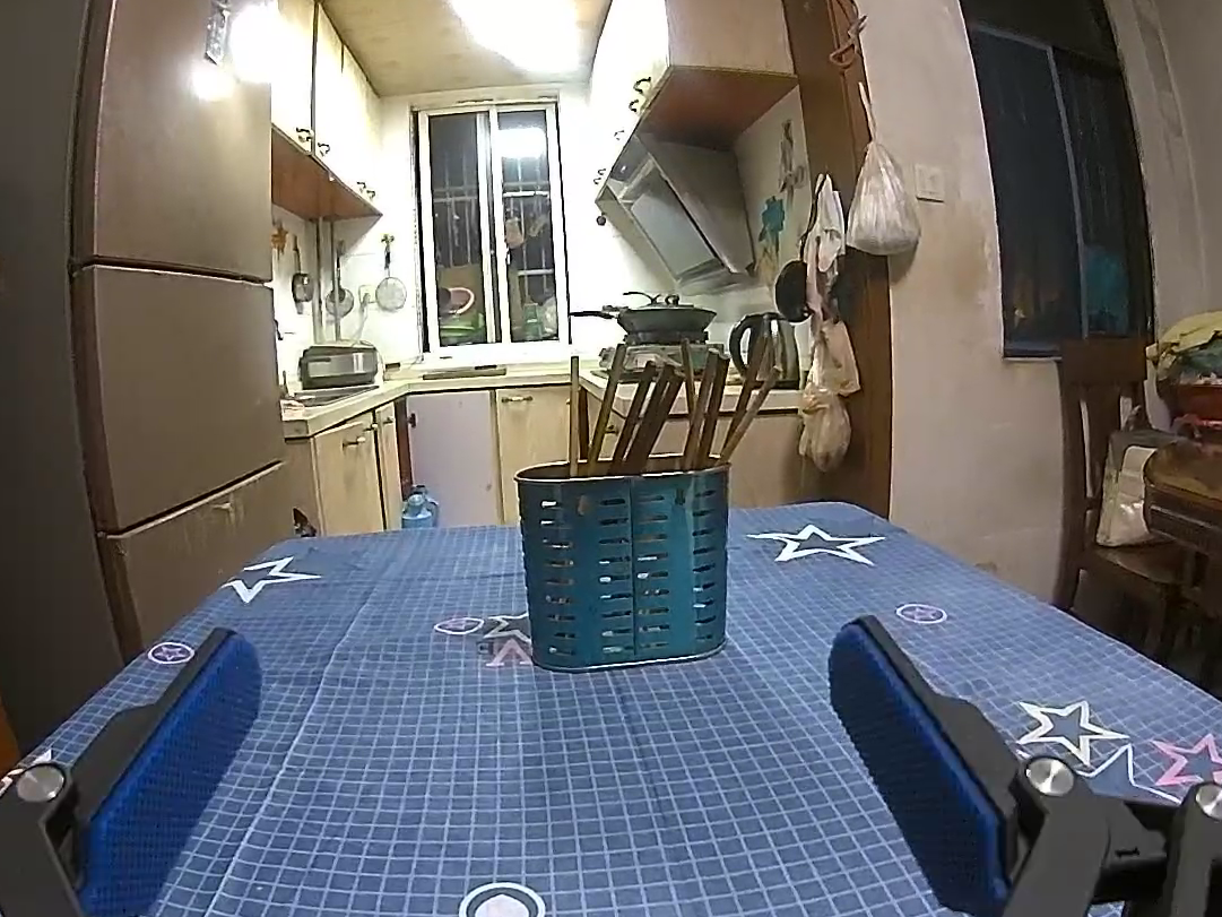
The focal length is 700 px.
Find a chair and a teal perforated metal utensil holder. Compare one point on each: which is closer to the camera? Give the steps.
Chair: pixel (1080, 469), depth ≈ 143.7 cm
Teal perforated metal utensil holder: pixel (625, 567), depth ≈ 46.9 cm
Comparison: 46.9 < 143.7
Closer: teal perforated metal utensil holder
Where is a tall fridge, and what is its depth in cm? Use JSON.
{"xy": [159, 282], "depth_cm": 86.4}
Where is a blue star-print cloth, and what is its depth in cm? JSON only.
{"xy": [566, 836], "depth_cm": 29.9}
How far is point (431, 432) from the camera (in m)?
3.140
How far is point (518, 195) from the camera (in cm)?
357.3
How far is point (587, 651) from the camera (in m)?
0.478
